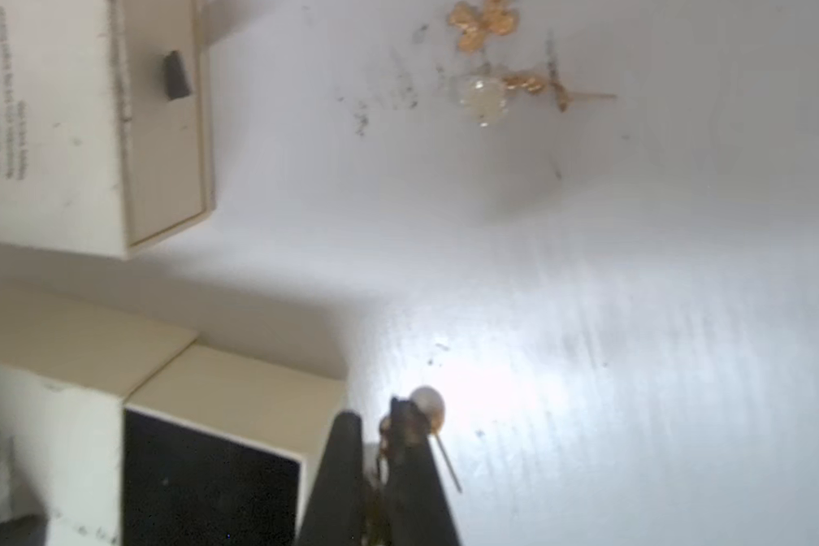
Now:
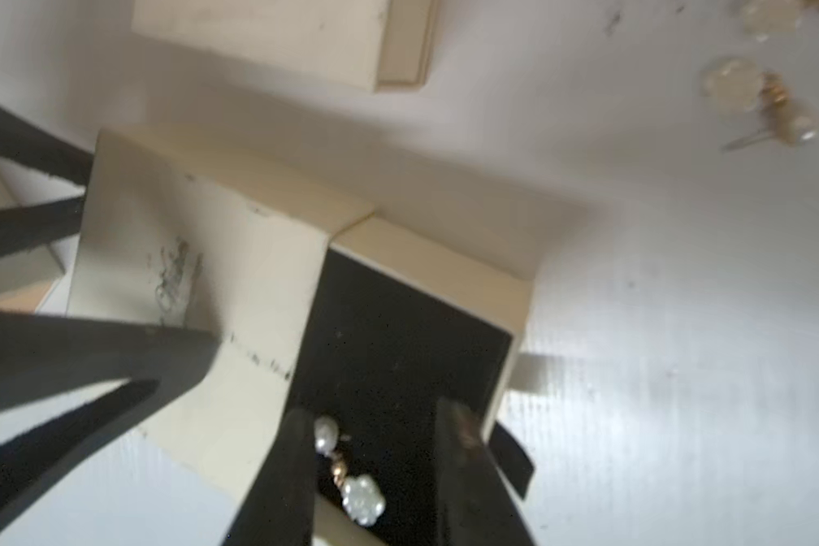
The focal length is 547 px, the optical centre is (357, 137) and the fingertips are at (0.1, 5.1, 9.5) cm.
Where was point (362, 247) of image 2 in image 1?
[156, 401]
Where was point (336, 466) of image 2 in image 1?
out of view
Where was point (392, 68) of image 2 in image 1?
[153, 222]
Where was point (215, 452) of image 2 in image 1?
out of view
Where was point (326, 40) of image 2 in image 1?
[74, 215]
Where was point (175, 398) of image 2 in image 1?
out of view
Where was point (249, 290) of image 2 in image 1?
[63, 464]
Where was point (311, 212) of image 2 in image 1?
[108, 373]
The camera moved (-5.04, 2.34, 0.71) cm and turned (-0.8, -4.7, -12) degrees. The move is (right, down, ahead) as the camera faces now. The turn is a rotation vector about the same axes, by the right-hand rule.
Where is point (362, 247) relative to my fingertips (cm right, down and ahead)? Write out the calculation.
Match in image 1: (156, 401)
Lens distortion: small
With the camera's turn undone = (156, 401) rotated by (0.8, 4.7, 12) degrees = (159, 343)
Shift in x = 159 - 362 = -203 px
Pixels from centre = 159 - 357 = -198 px
Depth = (focal length · move right - pixels from centre · move ahead) / shift = (547 · (-5.04) - (-198) · 0.71) / (-203) = (-2756.88 - (-140.58)) / (-203) = -2616.3 / (-203) = 12.9 cm
Right of the camera ≈ 0.1 cm
Down from the camera ≈ 2.4 cm
From the fingertips = (right, down, depth) - fingertips = (0.1, 2.4, 12.9) - (0.1, 5.1, 9.5) = (0.0, -2.7, 3.4) cm
Between the fingers? no
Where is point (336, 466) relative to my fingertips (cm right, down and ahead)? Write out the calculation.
Match in image 1: out of view, so can't triangulate
Depth ≈ 13.4 cm
Right of the camera ≈ -0.5 cm
Down from the camera ≈ 7.5 cm
From the fingertips = (right, down, depth) - fingertips = (-0.5, 7.5, 13.4) - (0.1, 5.1, 9.5) = (-0.6, 2.4, 3.9) cm
Between the fingers? no
